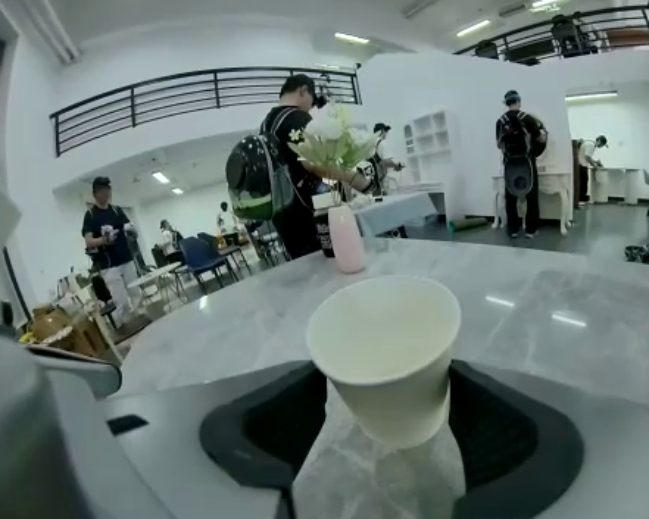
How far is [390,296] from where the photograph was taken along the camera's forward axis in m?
0.097

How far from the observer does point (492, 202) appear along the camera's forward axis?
263.9 centimetres

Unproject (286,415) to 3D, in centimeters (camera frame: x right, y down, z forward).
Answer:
(-1.6, 5.4, 7.1)

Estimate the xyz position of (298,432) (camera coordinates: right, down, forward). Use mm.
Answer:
(-13, 66, 75)

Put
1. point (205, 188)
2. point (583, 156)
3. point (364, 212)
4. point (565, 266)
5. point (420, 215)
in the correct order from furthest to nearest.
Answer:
1. point (205, 188)
2. point (583, 156)
3. point (420, 215)
4. point (364, 212)
5. point (565, 266)

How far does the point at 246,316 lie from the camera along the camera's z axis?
0.378 meters

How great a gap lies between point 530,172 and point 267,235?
3.742m

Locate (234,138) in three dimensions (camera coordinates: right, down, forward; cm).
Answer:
(-180.5, -225.2, 401.5)

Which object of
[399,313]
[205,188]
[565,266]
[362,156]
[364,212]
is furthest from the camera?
[205,188]

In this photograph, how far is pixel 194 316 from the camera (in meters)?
0.442

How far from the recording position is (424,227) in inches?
137.00

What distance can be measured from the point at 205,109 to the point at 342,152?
4490 mm

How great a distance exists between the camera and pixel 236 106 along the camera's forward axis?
3.660 m

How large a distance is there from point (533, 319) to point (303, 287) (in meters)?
0.369

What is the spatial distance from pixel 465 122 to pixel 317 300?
372.9 cm

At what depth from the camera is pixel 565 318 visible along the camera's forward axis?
13.7cm

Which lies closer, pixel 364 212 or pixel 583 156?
pixel 364 212

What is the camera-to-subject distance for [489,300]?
0.711 ft

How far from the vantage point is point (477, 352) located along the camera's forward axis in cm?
16.0

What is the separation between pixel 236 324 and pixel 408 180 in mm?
4165

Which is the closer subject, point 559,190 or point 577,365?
point 577,365

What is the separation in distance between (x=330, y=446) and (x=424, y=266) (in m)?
0.314

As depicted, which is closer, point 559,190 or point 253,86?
point 559,190
